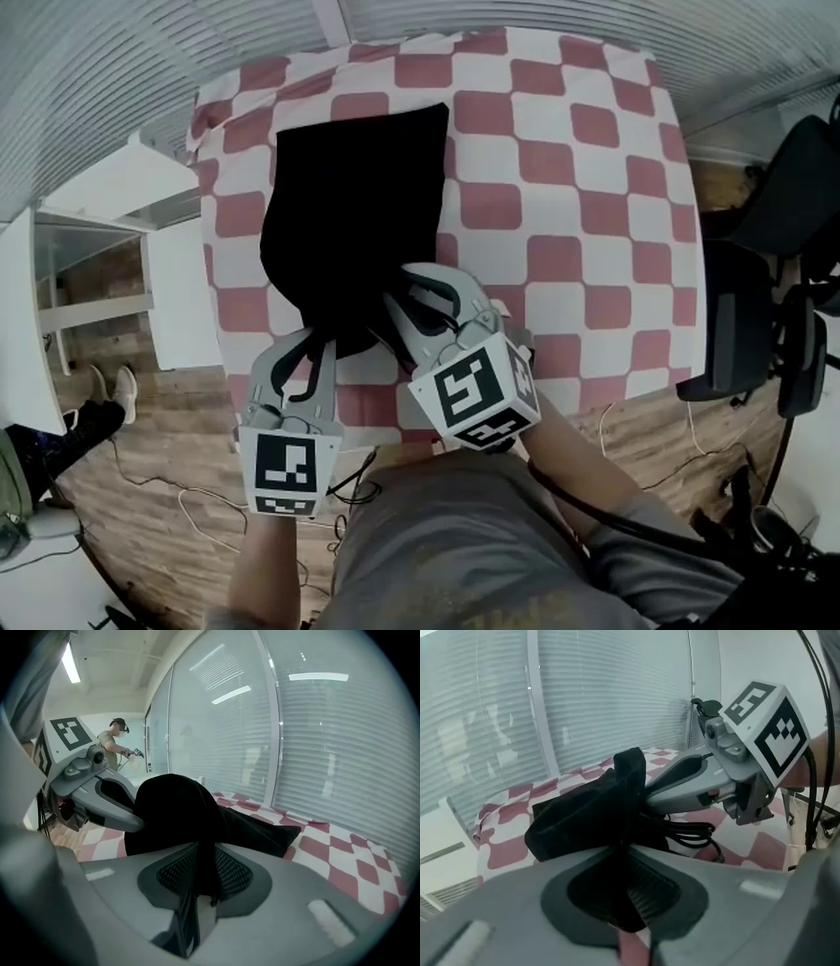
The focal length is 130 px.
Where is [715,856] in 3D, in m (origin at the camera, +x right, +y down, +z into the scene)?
(0.128, 0.090, 0.184)

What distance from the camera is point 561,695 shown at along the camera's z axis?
0.33 metres

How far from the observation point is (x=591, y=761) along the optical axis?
0.52 metres

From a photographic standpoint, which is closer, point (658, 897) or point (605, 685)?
point (658, 897)

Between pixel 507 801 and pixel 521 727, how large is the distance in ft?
0.75

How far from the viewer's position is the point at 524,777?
0.37m

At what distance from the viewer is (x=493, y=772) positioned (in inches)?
11.40

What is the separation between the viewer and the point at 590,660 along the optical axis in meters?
0.33

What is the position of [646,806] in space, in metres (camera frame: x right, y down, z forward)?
(0.021, 0.011, 0.170)

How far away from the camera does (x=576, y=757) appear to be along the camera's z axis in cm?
46.9

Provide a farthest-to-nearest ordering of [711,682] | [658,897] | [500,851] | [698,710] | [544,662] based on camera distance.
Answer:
[711,682] → [698,710] → [544,662] → [500,851] → [658,897]

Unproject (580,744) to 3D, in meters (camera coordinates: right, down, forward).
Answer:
(-0.186, -0.199, 0.460)

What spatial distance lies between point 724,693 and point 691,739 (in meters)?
1.19

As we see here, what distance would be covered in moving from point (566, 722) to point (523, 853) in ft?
1.36

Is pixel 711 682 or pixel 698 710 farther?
pixel 711 682

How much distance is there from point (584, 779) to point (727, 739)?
1.263 feet

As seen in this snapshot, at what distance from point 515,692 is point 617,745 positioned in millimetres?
444

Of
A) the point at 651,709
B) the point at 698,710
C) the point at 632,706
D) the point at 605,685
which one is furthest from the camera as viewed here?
the point at 698,710

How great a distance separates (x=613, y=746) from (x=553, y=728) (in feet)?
0.88

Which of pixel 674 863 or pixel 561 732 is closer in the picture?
pixel 674 863

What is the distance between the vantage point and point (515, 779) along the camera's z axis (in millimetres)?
349

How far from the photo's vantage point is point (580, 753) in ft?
1.56

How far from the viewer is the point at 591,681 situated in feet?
1.21
